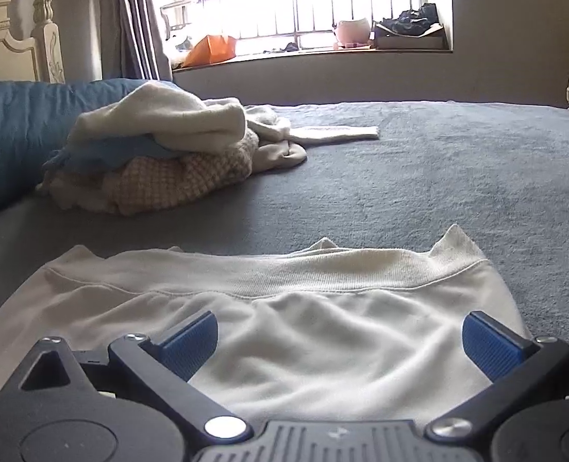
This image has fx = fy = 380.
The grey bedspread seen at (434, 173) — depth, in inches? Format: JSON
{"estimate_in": 22.1}
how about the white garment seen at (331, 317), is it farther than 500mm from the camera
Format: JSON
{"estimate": false}
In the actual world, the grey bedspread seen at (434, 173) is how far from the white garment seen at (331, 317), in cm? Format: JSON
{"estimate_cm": 36.7}
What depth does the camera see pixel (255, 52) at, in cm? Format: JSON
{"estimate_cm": 236.2}
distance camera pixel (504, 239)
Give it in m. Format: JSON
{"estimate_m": 0.375}
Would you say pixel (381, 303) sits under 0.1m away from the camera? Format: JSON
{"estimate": false}
